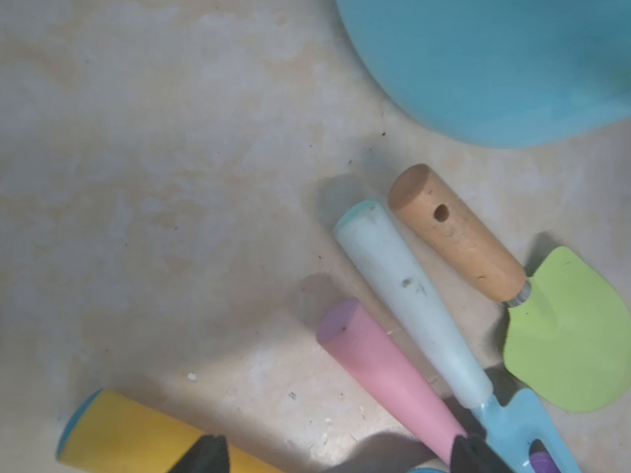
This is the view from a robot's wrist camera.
If the pink handle at column 383, row 374's image x-coordinate (increasing rightward) were mistakenly reported using the yellow handle at column 152, row 451's, would the value be too small or too large? Answer: Too small.
If this photo were flipped left-to-right, would the yellow handle at column 152, row 451 appear to the left or right of the pink handle at column 383, row 374? Answer: Right.
